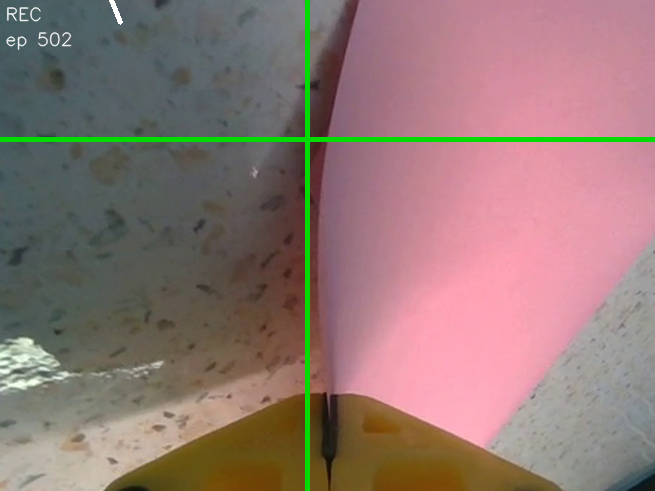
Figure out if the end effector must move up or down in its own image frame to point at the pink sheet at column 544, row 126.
Up
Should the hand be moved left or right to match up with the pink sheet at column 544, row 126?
Right
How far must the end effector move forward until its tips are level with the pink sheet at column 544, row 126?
Approximately 29 millimeters
